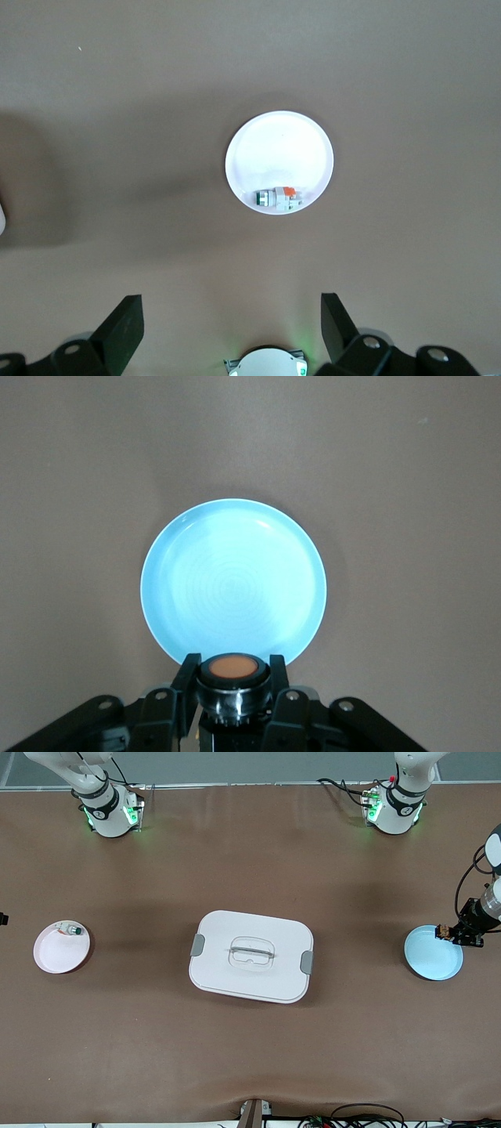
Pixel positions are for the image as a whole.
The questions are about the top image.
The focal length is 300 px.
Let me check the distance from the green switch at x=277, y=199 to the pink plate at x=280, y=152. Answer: 8.0 centimeters
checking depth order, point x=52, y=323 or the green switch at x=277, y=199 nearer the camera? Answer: the green switch at x=277, y=199
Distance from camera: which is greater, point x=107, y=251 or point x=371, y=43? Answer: point x=107, y=251
